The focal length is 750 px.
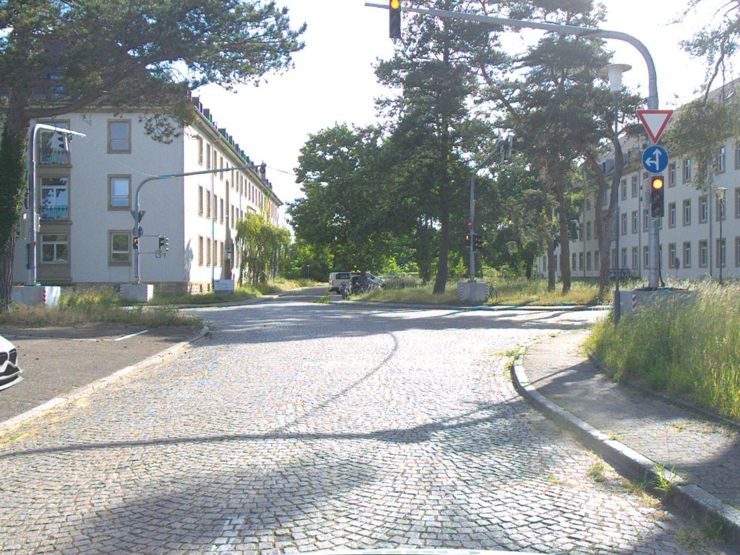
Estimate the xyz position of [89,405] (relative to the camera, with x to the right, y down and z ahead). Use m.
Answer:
(-3.64, 1.58, 9.75)

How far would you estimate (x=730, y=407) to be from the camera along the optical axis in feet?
24.4

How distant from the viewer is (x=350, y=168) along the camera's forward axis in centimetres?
5750

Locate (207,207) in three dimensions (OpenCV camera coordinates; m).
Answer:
(-12.30, -5.02, 56.65)

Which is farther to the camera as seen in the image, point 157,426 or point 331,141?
point 331,141

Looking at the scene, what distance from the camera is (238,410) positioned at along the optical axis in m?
8.54

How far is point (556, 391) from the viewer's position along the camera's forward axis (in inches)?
379

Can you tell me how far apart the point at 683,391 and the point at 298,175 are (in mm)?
51165

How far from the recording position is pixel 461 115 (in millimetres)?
42856

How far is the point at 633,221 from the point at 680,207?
36.2 ft

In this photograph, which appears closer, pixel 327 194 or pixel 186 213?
pixel 186 213

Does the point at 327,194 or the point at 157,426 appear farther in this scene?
the point at 327,194

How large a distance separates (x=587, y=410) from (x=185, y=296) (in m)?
41.5

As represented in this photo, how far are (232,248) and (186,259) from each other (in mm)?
20206

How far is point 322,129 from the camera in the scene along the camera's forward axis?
60901 mm

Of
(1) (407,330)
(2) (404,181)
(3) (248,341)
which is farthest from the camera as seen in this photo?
(2) (404,181)

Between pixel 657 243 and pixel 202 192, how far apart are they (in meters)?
42.8

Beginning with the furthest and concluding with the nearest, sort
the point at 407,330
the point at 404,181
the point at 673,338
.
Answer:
the point at 404,181, the point at 407,330, the point at 673,338

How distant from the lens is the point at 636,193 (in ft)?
248

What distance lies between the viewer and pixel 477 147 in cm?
4365

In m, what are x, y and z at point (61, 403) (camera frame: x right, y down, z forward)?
(-3.98, 1.55, 9.71)

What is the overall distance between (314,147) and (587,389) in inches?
2047

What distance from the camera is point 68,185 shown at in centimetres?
4866
